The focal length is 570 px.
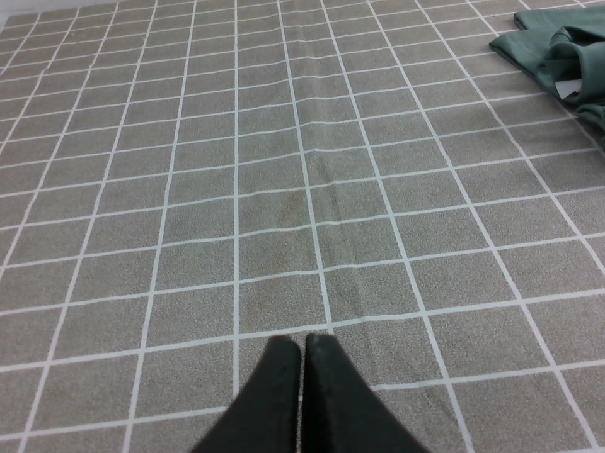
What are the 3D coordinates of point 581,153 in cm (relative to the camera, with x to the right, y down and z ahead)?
(18.3, -4.8, 38.1)

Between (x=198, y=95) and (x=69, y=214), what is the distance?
0.564ft

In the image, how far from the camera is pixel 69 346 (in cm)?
29.5

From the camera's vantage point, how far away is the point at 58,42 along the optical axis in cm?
63.4

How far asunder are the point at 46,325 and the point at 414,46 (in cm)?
39.8

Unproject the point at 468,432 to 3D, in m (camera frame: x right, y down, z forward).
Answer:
(0.069, 0.086, 0.239)

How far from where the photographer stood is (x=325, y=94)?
0.479 meters

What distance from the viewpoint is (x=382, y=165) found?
39.3 centimetres

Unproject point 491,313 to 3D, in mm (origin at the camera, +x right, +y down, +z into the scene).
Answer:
(94, 43, 286)

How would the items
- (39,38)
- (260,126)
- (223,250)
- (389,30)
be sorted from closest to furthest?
(223,250) < (260,126) < (389,30) < (39,38)

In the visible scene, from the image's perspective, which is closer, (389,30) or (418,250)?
(418,250)

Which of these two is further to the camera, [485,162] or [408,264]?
[485,162]

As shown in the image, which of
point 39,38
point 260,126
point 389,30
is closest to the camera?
point 260,126

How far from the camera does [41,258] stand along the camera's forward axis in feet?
1.156

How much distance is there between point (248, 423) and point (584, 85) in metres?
0.381

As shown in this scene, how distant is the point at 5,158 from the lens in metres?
0.451

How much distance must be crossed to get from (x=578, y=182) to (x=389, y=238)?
12.6 cm

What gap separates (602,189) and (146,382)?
0.286 metres

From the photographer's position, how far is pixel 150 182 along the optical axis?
405 mm

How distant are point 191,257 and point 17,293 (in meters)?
0.103

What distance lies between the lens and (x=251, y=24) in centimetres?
61.5

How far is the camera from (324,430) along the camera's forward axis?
82 millimetres

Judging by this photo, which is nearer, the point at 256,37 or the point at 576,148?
the point at 576,148
